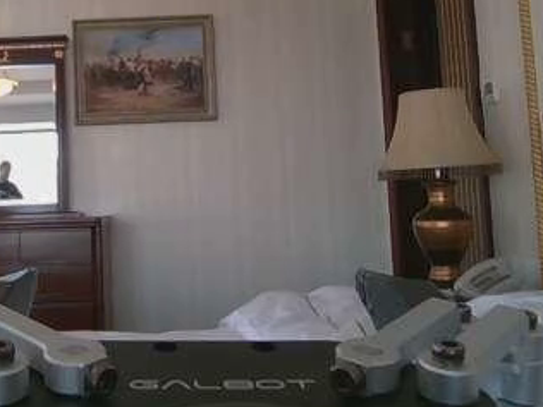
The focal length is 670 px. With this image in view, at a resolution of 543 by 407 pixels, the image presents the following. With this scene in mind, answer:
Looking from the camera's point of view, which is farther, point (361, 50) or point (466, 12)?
point (361, 50)

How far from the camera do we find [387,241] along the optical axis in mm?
3927

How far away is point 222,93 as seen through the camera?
3.796 m

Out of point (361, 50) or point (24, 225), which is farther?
point (361, 50)

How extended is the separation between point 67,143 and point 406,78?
1.900 meters

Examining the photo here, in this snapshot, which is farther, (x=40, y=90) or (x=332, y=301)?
(x=40, y=90)

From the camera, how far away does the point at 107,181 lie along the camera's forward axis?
370.1 cm

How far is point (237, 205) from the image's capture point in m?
3.809

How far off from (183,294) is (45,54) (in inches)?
60.93

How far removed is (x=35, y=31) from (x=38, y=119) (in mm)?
517

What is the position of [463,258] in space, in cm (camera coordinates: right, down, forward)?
(69.0, 19.1, 263.8)

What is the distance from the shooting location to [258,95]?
3.826m

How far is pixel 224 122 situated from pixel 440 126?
1554 mm

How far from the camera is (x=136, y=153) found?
372.5 cm

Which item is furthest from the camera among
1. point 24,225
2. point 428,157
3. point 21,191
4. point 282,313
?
point 21,191

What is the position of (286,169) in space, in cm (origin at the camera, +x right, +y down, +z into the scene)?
(7.6, -20.1, 384.9)

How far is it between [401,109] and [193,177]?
1481mm

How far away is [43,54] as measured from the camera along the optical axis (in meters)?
3.586

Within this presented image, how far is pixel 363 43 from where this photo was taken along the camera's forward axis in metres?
3.913

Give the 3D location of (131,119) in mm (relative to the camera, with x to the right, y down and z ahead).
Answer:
(-785, -475, 3712)

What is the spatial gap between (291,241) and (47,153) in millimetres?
1442

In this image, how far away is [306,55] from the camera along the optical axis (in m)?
3.866

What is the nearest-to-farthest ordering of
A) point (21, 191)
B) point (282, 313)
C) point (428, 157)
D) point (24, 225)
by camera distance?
point (282, 313), point (428, 157), point (24, 225), point (21, 191)
